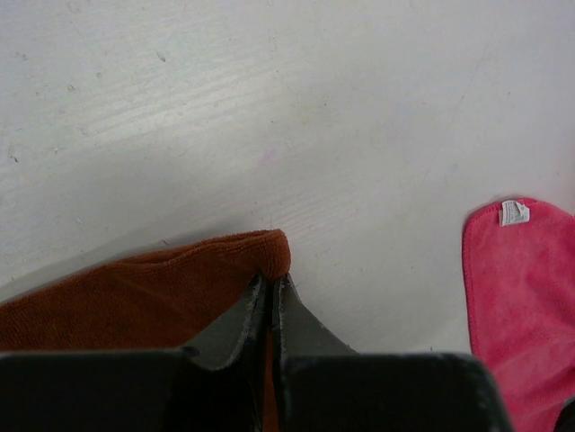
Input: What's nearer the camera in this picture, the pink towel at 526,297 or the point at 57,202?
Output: The point at 57,202, I think.
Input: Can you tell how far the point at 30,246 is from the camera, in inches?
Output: Maybe 6.4 in.
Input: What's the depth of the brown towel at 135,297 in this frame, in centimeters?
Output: 17.4 cm, roughly.
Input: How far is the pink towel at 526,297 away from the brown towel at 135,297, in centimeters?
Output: Roughly 32.6 cm in a straight line.
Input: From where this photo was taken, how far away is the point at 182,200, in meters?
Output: 0.188 m or so.
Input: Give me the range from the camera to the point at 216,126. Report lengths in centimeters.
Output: 18.8 cm or so.
